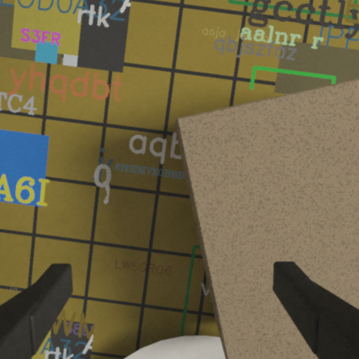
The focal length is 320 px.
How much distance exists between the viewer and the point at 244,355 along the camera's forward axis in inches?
6.86

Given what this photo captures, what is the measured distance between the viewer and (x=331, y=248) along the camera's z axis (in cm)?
16.9

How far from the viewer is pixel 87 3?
0.206 metres

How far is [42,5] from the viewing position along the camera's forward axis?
0.205 metres

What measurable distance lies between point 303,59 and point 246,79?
39mm

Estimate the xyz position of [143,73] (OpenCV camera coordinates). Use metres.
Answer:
(-0.024, -0.071, 0.212)

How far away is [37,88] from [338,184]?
193 mm

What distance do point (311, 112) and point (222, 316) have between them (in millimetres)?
115

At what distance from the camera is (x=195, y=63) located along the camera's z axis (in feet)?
0.698

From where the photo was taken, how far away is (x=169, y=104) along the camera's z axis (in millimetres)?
215

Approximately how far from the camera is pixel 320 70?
21.6cm

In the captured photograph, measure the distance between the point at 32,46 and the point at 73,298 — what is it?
0.583 ft

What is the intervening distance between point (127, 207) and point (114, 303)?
0.234ft

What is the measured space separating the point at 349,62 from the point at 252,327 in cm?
17.8

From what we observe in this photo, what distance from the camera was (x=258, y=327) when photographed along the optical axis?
0.566 ft

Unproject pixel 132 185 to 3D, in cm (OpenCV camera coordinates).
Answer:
(-3.3, 0.4, 22.1)

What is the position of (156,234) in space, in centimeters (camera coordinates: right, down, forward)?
(-1.6, 3.9, 22.5)

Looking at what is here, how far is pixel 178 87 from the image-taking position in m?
0.214
